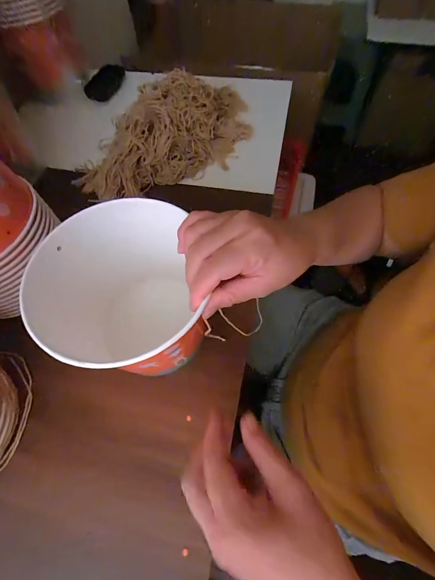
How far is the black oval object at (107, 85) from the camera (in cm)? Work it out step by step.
Edge pixels: (120, 65), (90, 100)
True size ≈ 10.4 cm
Apparent size = √((120 − 90)² + (100 − 65)²) = 46 px
Focal length ≈ 270 px
Depth = focal length × true size / apparent size = 270 × 10.4 / 46 = 61.0 cm
